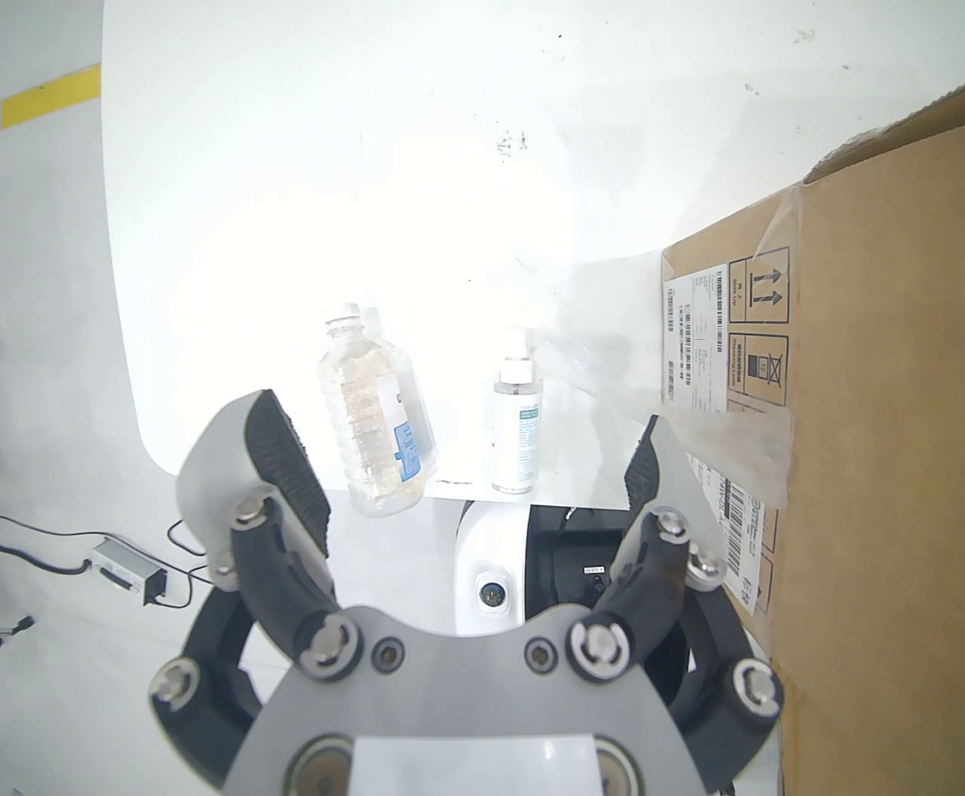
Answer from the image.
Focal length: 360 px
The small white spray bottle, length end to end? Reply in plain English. That's around 14.4 cm.
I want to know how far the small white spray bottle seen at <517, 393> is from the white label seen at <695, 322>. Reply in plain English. The distance is about 13.5 cm.
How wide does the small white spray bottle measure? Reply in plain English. I'd say 4.0 cm.
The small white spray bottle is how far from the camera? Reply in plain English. About 29.9 cm.
